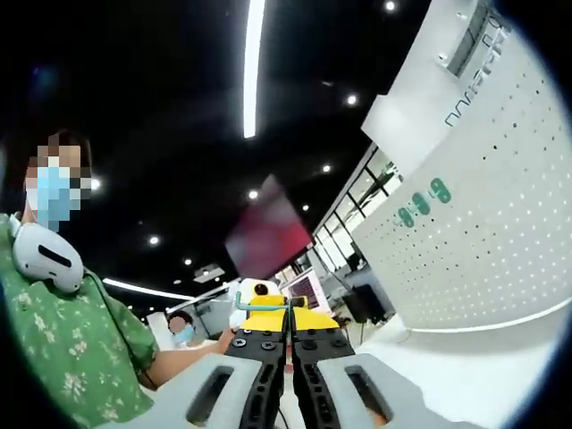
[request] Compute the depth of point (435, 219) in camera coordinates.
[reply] around 26.1 cm
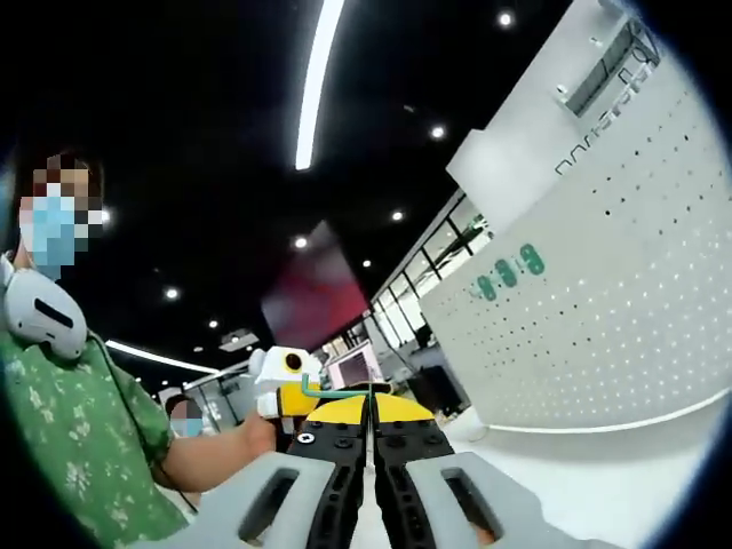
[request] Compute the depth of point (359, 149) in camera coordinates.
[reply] around 249.7 cm
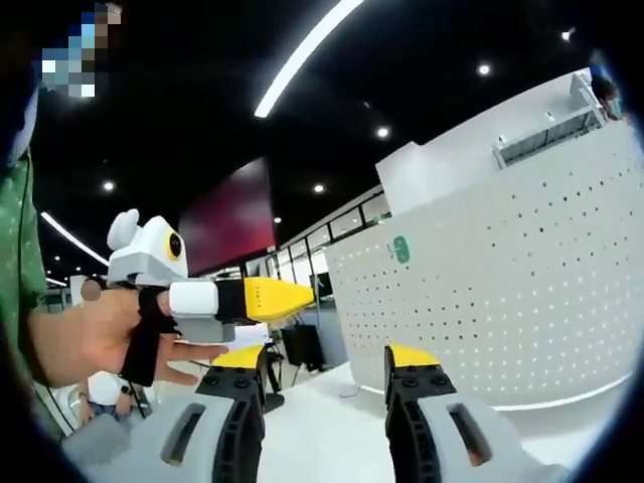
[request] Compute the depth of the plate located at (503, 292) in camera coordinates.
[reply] around 21.0 cm
